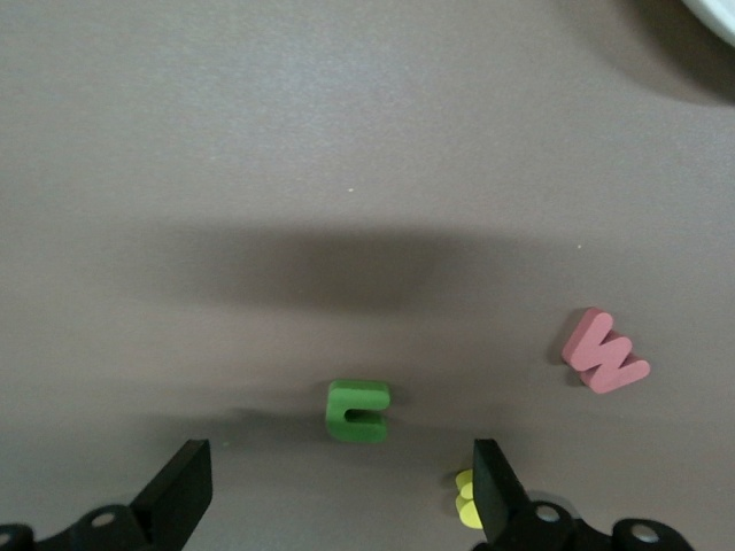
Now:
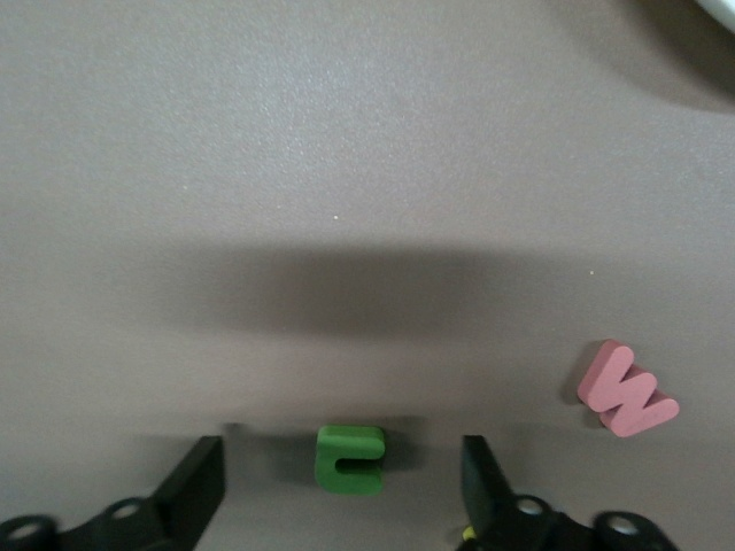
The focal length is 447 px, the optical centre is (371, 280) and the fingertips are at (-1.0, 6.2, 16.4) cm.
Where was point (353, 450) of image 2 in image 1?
[361, 401]
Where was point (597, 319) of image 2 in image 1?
[582, 289]
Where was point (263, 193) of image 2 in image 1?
[284, 165]
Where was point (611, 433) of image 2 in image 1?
[590, 390]
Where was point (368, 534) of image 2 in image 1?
[371, 478]
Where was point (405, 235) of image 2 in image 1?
[413, 208]
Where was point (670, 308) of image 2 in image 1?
[646, 280]
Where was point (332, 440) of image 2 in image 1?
[342, 393]
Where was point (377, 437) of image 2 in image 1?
[383, 391]
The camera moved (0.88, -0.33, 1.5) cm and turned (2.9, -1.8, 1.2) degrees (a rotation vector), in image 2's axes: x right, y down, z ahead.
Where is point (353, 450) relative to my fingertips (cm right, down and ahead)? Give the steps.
In image 1: (361, 401)
Lens distortion: small
Corrected for the turn = (361, 401) rotated by (-2.9, 1.8, -1.2) degrees = (378, 426)
Parallax in x = 378 − 353 = 25 px
Pixels from centre = 378 − 371 = 7 px
Depth = (focal length × move right − pixels from centre × move ahead) ÷ parallax = (447 × 0.88 − 7 × 1.5) ÷ 25 = (393.36 − 10.5) ÷ 25 = 382.86 ÷ 25 = 15.3 cm
Right of the camera = (x − centre x) × depth ÷ focal length = (353 − 371) × 15.3 ÷ 447 = -0.6 cm
Down from the camera = (y − centre y) × depth ÷ focal length = (450 − 280) × 15.3 ÷ 447 = 5.8 cm
From the fingertips = (right, down, depth) − fingertips = (-0.6, 5.8, 15.3) − (-1.0, 6.2, 16.4) = (0.4, -0.4, -1.1) cm
Would closing now pinch that exact spot? yes
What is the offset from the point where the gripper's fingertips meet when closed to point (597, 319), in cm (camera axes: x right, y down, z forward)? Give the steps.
In image 1: (582, 289)
Lens distortion: small
Corrected for the turn = (582, 289) rotated by (-2.9, 1.8, -1.2) degrees = (600, 307)
Parallax in y = 307 − 319 = -12 px
Pixels from centre = 307 − 280 = 27 px
Depth = (focal length × move down − pixels from centre × move ahead) ÷ parallax = (447 × (-0.33) − 27 × 1.5) ÷ (-12) = (-147.51 − 40.5) ÷ (-12) = -188.01 ÷ (-12) = 15.7 cm
Right of the camera = (x − centre x) × depth ÷ focal length = (597 − 371) × 15.7 ÷ 447 = 7.9 cm
Down from the camera = (y − centre y) × depth ÷ focal length = (319 − 280) × 15.7 ÷ 447 = 1.4 cm
From the fingertips = (right, down, depth) − fingertips = (7.9, 1.4, 15.7) − (-1.0, 6.2, 16.4) = (8.9, -4.8, -0.7) cm
Would closing now pinch that exact spot? no
